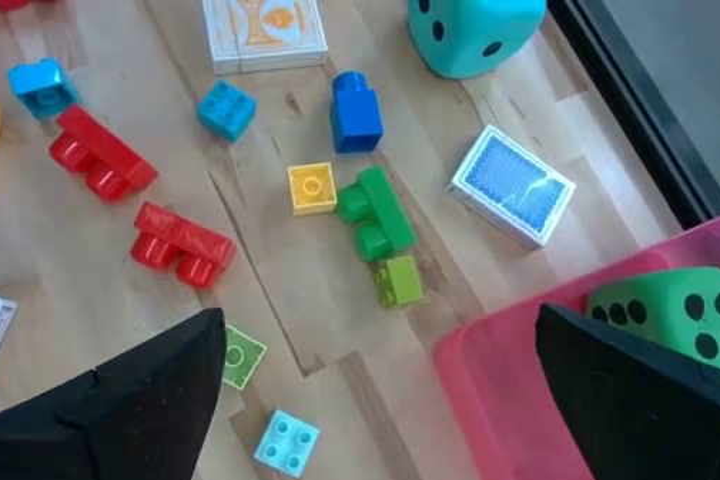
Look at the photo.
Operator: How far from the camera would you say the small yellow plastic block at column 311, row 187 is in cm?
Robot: 34.5 centimeters
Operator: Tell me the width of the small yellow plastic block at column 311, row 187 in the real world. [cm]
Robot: 3.2 centimeters
